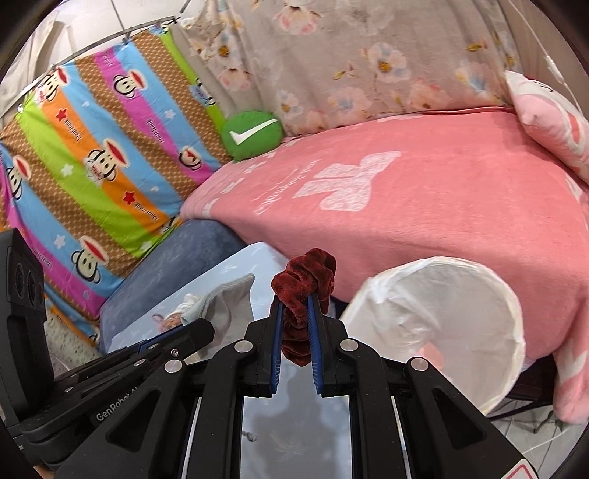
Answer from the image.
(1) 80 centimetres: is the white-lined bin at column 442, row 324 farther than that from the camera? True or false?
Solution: false
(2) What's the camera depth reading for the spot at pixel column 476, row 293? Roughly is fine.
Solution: It's about 25 centimetres away.
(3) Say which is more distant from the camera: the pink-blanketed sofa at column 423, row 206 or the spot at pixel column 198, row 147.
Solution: It's the spot at pixel column 198, row 147.
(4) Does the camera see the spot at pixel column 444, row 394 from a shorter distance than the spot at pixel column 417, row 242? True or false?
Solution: true
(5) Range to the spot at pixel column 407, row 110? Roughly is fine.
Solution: 72 centimetres, roughly.
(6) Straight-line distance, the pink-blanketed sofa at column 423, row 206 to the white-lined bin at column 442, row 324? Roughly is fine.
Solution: It comes to 23 centimetres.
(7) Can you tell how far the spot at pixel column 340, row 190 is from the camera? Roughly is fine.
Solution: 50 centimetres from the camera.
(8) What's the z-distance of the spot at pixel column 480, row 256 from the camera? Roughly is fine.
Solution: Close to 24 centimetres.
